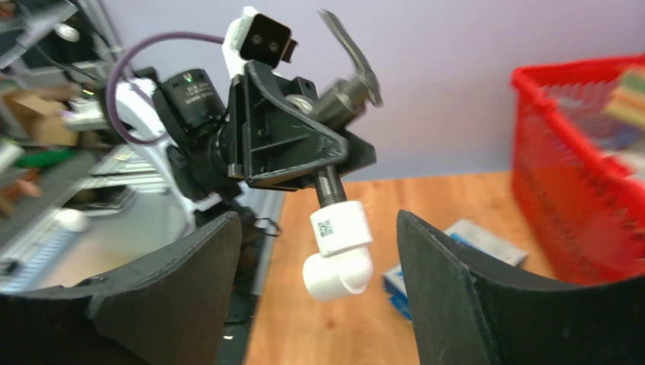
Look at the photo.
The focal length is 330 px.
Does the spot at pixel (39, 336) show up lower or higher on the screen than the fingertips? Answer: Lower.
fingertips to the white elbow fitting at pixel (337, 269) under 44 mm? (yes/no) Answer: No.
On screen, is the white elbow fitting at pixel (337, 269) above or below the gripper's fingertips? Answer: Below.
